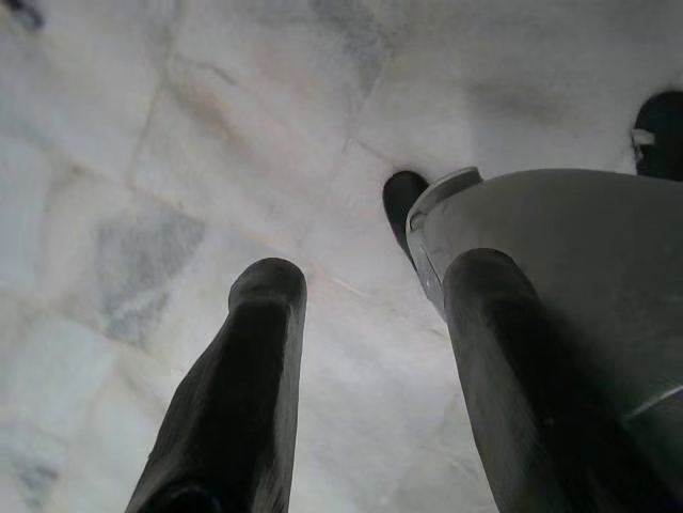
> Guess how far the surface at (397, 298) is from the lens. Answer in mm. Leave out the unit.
573
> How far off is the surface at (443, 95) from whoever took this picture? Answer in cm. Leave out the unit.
51.5
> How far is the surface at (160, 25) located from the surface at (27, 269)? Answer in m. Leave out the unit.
0.405
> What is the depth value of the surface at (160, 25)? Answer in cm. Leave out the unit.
53.8
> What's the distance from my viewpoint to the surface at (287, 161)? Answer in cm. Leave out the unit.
55.6
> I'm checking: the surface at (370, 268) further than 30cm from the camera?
Yes
